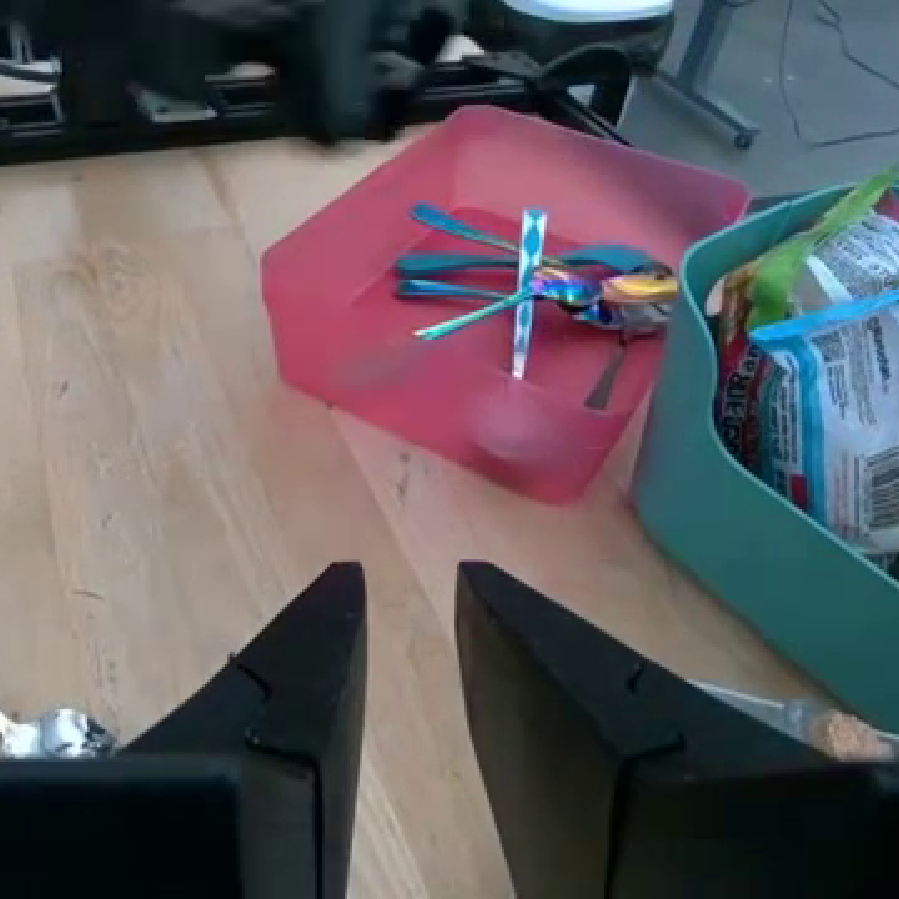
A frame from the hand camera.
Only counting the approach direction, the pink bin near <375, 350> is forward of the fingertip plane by 27.1 centimeters.
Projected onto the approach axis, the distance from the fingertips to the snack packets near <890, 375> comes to 20.9 centimeters.
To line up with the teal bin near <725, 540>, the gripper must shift right.
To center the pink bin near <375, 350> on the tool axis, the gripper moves 1.0 centimeters right and 3.2 centimeters down.
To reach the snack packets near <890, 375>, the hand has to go right.
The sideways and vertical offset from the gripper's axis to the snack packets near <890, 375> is 20.8 centimeters right and 2.6 centimeters down.
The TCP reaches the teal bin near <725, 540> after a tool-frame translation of 14.9 centimeters right, 9.2 centimeters down and 19.8 centimeters forward.
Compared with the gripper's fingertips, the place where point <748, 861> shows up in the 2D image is lower.
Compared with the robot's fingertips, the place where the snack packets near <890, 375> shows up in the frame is higher.
